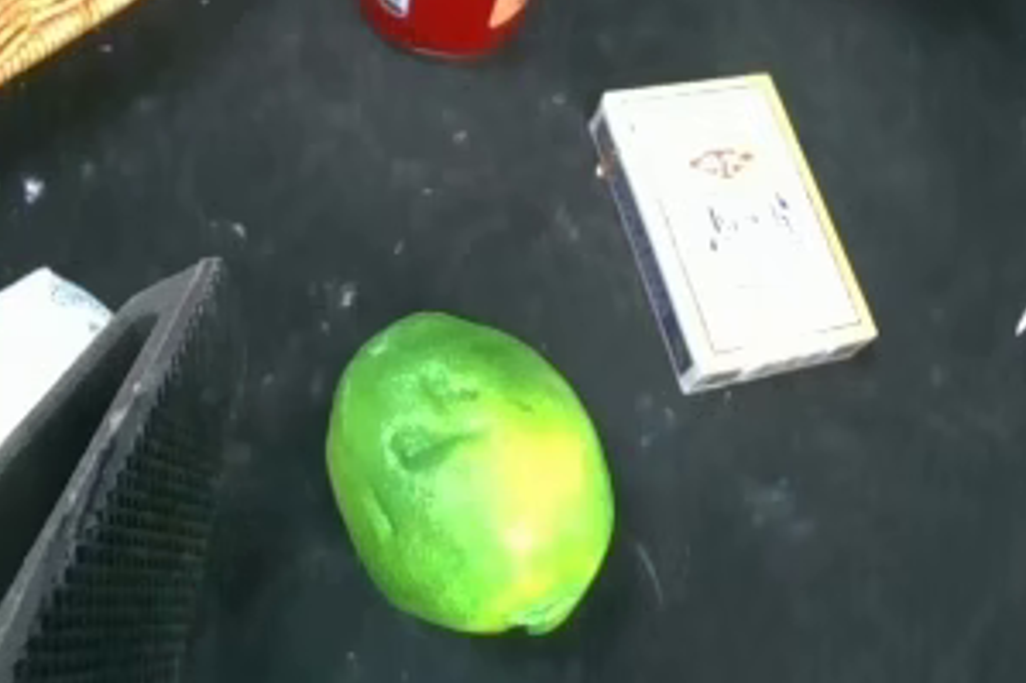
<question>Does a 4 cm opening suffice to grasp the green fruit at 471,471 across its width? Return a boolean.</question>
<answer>false</answer>
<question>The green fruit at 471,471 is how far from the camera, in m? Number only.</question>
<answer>0.246</answer>
